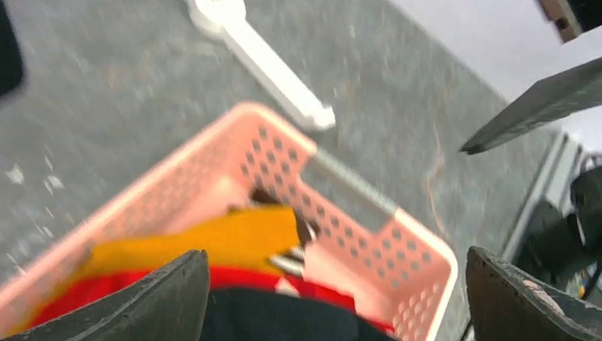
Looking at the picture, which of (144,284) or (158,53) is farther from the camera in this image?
(158,53)

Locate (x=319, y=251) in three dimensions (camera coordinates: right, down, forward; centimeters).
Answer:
(1.6, 7.2, 39.4)

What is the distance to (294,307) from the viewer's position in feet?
0.924

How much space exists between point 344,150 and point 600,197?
0.850ft

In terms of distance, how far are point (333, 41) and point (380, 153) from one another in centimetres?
18.8

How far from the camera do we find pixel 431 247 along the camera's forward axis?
340mm

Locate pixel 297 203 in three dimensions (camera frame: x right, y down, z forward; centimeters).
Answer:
(-0.2, 2.9, 38.5)

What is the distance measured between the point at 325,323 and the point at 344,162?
229 millimetres

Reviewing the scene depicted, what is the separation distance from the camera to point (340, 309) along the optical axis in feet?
0.964

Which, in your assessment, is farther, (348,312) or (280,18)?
(280,18)

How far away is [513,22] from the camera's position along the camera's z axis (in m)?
0.682

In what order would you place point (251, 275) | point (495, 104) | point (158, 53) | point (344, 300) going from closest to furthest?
point (251, 275), point (344, 300), point (158, 53), point (495, 104)

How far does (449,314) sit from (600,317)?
35.8 centimetres

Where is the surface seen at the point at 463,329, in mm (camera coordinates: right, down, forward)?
(156, 151, 408)

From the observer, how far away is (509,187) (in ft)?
1.863

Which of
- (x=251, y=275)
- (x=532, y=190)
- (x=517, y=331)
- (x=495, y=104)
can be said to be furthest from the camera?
(x=495, y=104)

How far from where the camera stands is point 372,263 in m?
0.379

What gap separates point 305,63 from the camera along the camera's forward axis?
0.558 m

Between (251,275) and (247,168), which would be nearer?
(251,275)

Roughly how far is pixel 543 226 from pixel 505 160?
0.111m

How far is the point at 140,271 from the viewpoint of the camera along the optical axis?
266 millimetres

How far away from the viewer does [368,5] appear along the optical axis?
2.317 ft

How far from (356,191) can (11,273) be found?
9.46 inches
